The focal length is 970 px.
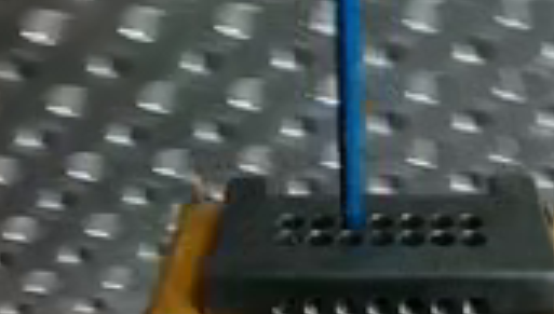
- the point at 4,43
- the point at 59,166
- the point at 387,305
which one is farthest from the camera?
the point at 59,166

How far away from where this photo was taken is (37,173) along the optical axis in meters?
0.24

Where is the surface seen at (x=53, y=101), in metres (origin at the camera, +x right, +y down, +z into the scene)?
(-0.049, -0.012, 0.222)

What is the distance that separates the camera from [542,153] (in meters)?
0.23

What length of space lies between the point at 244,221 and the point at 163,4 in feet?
0.30

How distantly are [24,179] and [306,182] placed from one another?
66mm

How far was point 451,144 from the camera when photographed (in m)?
0.23

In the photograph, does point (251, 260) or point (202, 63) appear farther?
point (202, 63)

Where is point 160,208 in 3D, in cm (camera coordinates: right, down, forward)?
(-2.8, 1.3, 24.4)

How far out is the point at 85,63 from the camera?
214mm

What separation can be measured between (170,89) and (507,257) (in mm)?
121

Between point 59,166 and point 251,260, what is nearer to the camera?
point 251,260

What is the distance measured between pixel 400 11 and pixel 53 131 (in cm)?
8.4

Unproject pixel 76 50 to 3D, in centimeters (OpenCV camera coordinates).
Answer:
(-4.3, -2.3, 21.1)

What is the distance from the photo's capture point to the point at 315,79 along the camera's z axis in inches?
8.48

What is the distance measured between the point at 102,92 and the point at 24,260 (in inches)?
2.40

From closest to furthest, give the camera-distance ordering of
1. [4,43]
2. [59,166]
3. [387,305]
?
[387,305]
[4,43]
[59,166]

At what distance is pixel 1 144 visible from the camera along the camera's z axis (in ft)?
0.76

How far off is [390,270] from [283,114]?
4.52 inches

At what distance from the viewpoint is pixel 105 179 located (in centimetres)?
23.7

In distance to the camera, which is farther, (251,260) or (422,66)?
(422,66)

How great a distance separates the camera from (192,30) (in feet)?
0.68

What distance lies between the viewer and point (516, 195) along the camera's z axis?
12.2 cm
